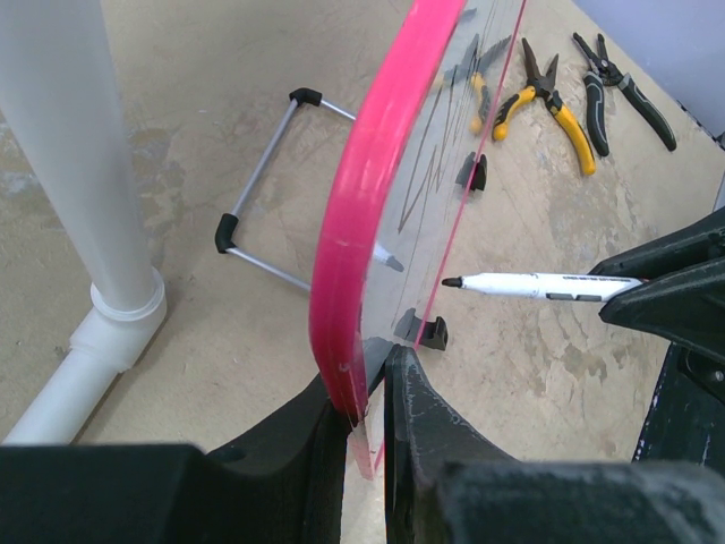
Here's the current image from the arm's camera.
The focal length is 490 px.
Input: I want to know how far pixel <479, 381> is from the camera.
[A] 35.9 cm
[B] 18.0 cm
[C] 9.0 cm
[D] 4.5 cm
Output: A
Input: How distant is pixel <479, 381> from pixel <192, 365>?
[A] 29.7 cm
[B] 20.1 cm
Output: B
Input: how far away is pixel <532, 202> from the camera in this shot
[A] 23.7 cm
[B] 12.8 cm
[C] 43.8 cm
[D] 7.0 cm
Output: C
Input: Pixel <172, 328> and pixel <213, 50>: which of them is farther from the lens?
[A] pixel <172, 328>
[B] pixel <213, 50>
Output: B
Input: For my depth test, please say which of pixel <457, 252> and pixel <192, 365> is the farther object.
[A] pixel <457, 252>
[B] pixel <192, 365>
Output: A
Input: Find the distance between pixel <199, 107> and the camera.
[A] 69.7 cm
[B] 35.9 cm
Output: B
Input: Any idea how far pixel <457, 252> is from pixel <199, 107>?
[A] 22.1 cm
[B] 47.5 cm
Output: A
